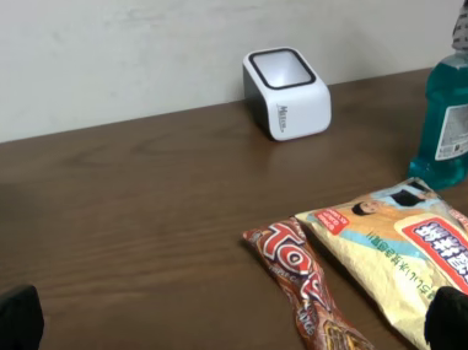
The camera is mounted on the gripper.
[request] Under the rule 'ignore the white barcode scanner unless it is the nearer of it and the packet at pixel 413,248 to the lens', is the white barcode scanner ignored? Return JSON.
[reply] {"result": "yes"}
[request] To crop the white barcode scanner out of the photo while keeping the packet at pixel 413,248, which edge should you trim from: bottom or top? Return JSON.
[reply] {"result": "top"}
[request] Comparing closeness to the camera, which of these claims is accurate: the white barcode scanner is nearer or the packet at pixel 413,248 is nearer? Return JSON.
[reply] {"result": "the packet is nearer"}
[request] Seen from the camera, in which direction would pushing the white barcode scanner sideways first bring it nearer to the bottle at pixel 462,75: left or right? Return JSON.
[reply] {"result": "right"}
[request] Which way, right or left in the camera view, would the bottle at pixel 462,75 need to slide to close the horizontal gap with the white barcode scanner? Return JSON.
[reply] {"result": "left"}
[request] Does the packet at pixel 413,248 lie within pixel columns width / 2 to width? Return JSON.
[reply] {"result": "yes"}
